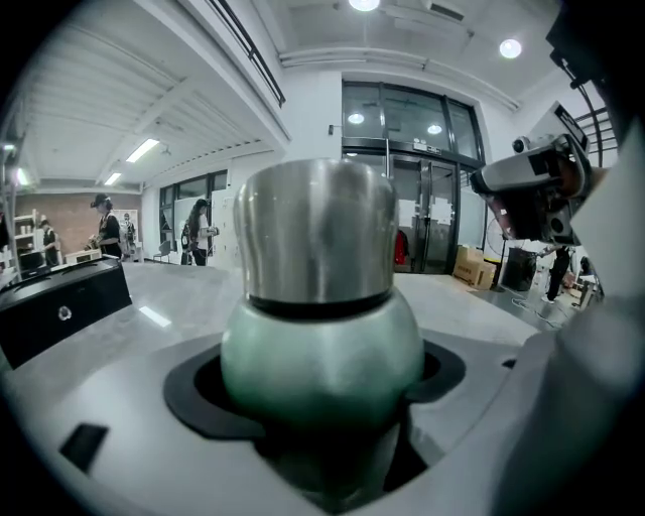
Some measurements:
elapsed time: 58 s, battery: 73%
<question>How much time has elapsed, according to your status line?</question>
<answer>The elapsed time is 58 seconds.</answer>
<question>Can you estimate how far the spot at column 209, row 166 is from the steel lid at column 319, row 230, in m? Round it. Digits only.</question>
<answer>4.6</answer>
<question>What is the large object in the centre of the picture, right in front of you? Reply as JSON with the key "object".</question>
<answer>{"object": "metal bottle with a silver top and a green body"}</answer>
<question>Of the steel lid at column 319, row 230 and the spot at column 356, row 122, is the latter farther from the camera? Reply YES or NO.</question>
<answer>YES.</answer>
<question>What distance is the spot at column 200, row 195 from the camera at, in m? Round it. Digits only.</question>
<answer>3.4</answer>
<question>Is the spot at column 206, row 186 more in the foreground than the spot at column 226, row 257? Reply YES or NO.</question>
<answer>NO.</answer>
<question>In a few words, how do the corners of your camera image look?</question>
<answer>Dark, with fisheye vignetting</answer>
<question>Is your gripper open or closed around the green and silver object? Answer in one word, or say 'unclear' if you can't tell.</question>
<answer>Unclear</answer>
